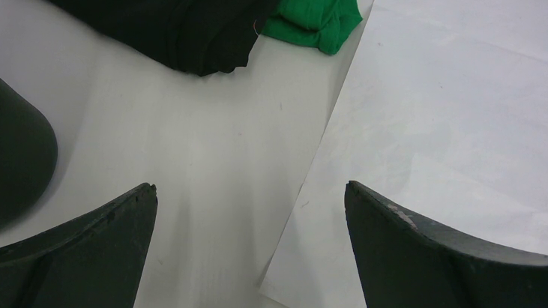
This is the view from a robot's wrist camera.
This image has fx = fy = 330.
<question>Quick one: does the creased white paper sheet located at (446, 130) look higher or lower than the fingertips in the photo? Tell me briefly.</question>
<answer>In the photo, the creased white paper sheet located at (446, 130) appears higher than the fingertips.</answer>
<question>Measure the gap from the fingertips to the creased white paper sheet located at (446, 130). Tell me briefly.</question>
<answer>Close to 16.2 centimeters.</answer>
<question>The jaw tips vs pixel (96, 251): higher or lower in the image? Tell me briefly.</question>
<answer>The jaw tips are higher in the image.</answer>
